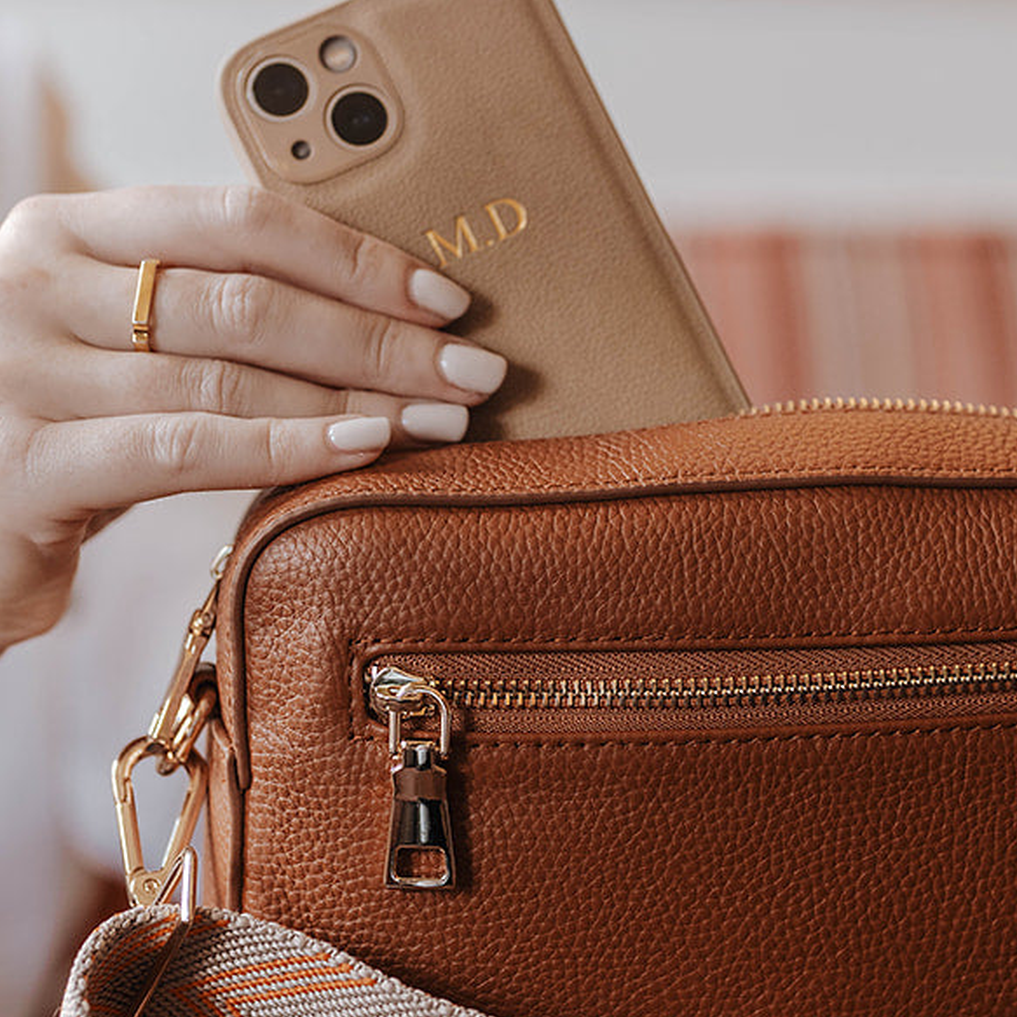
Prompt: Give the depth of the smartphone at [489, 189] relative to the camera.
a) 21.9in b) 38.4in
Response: a) 21.9in

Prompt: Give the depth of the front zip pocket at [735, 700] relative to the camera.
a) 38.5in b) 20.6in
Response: b) 20.6in

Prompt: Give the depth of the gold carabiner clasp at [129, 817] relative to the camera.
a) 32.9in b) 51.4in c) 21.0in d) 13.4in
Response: c) 21.0in

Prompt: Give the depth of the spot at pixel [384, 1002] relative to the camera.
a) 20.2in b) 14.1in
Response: a) 20.2in

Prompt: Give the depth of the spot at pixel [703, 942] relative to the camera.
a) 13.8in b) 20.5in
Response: b) 20.5in

